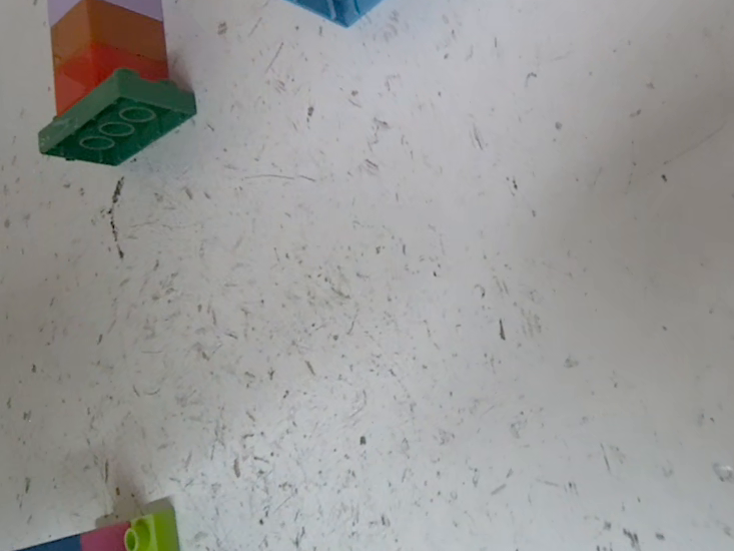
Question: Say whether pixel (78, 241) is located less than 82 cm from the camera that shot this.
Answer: Yep

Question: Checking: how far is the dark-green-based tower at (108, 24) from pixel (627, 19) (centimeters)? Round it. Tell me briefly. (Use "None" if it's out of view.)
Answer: Best guess: 22 cm.

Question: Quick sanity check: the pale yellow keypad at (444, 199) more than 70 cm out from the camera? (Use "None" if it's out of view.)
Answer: None

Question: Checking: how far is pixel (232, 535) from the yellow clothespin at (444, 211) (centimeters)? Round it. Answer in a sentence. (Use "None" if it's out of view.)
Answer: None

